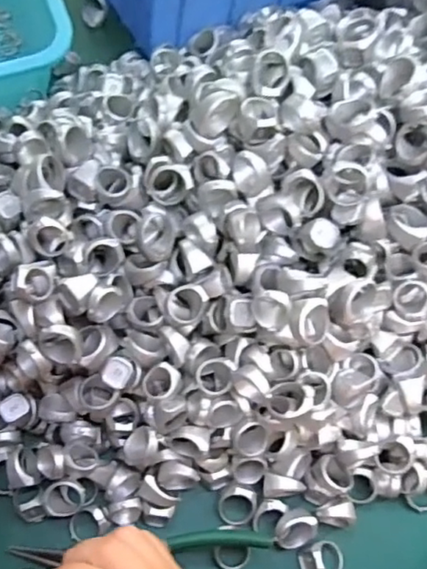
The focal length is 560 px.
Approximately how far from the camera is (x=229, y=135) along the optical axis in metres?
0.397

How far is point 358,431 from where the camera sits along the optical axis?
38.5cm

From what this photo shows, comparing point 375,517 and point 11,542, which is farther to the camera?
point 375,517

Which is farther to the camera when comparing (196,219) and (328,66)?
(328,66)

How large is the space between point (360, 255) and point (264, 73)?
0.467 ft

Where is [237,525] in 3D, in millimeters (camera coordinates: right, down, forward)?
(17, 169, 373)

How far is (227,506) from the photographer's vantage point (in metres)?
0.378

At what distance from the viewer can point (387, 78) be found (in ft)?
1.356

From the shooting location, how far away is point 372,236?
0.397 m

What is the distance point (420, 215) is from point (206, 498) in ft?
0.794

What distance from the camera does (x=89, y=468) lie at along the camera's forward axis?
35.3 centimetres

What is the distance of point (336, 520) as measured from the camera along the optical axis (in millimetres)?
373

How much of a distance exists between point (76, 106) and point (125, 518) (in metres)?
0.306

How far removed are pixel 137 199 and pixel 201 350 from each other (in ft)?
0.361

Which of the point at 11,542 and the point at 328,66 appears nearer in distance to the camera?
the point at 11,542

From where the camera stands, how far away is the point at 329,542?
1.230 feet

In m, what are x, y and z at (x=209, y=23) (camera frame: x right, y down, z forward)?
(-0.009, -0.229, 0.562)

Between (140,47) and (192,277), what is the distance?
0.286m

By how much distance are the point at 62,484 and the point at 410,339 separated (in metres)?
0.267

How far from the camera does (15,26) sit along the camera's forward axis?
54.8 centimetres

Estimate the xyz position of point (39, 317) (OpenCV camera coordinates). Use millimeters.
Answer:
(-108, 21, 335)
